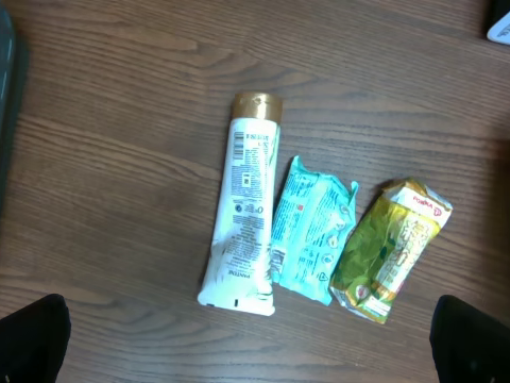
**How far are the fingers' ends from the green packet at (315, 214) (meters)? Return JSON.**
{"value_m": 0.255}

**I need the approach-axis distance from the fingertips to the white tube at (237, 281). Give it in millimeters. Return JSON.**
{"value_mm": 189}

